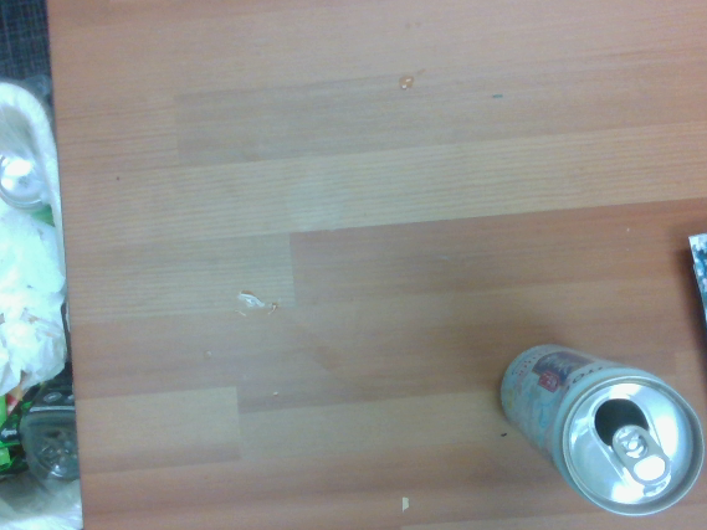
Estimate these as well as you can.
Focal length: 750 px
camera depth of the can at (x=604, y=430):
289 mm
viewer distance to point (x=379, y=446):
432 mm
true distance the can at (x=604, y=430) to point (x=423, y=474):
162 mm
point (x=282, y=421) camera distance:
433 mm
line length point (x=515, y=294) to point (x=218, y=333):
172 mm
